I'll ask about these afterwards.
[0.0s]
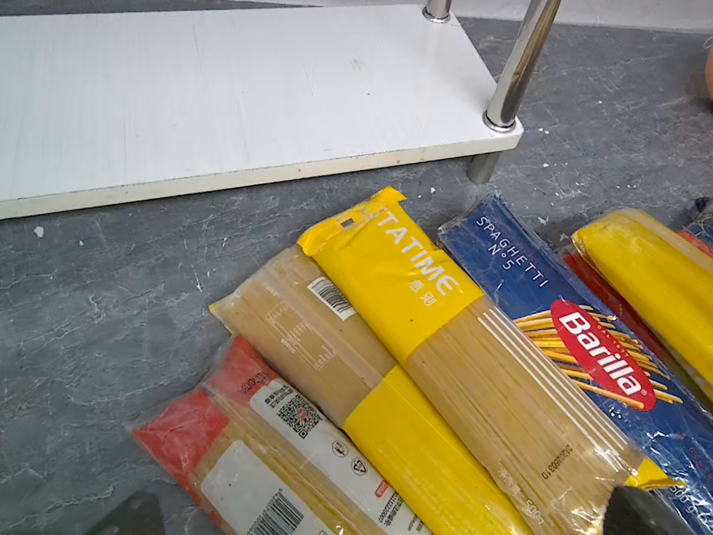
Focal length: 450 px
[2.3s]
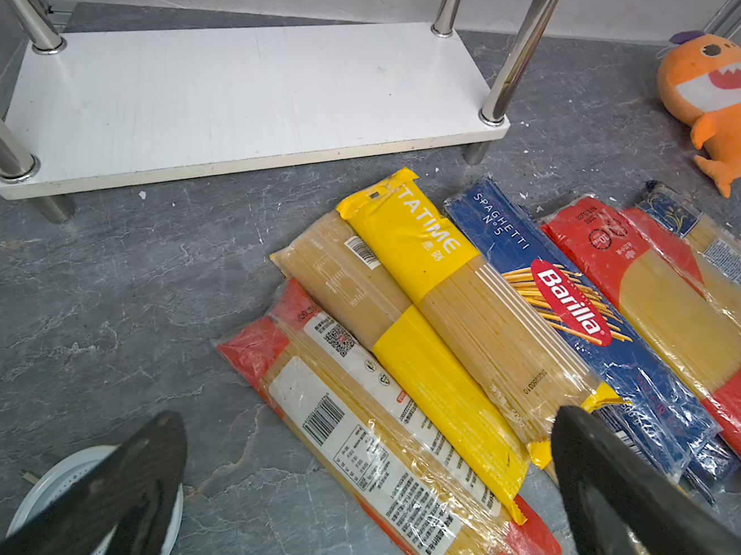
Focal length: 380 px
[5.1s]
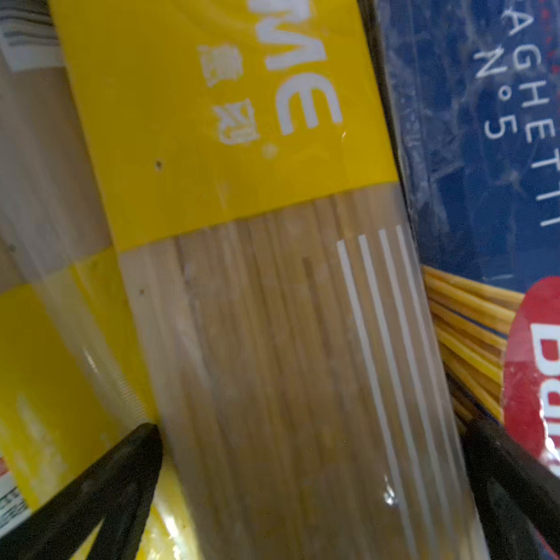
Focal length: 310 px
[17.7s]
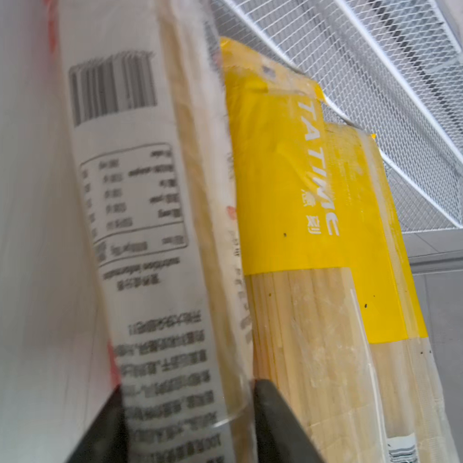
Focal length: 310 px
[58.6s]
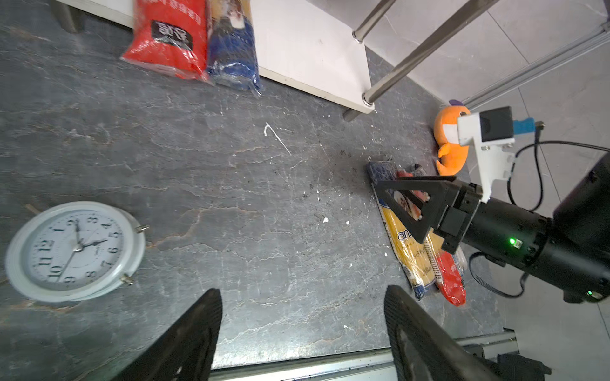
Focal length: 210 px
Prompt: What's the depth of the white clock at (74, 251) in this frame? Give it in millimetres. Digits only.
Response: 190

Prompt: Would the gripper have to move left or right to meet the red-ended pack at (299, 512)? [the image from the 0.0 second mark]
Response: left

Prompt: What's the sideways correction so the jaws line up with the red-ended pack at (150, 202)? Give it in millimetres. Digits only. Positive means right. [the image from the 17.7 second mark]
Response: -10

